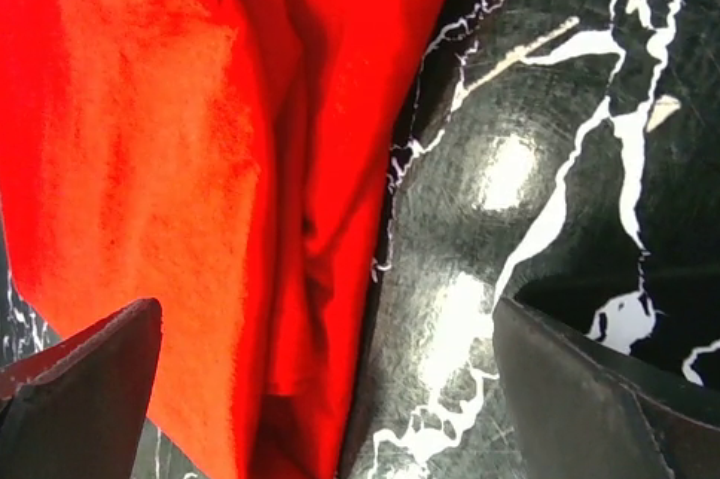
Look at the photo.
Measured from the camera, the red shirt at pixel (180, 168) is 0.182 m away.
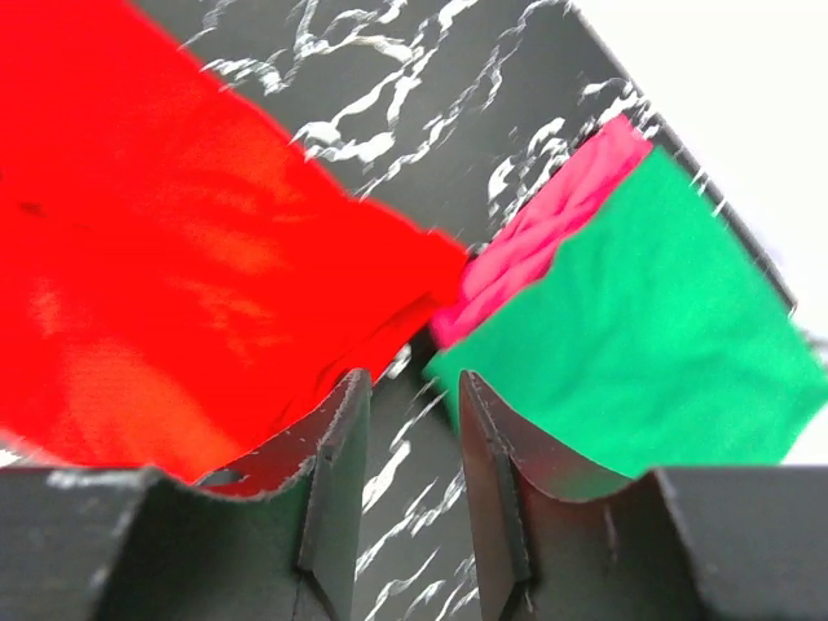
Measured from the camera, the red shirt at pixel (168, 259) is 0.283 m away.
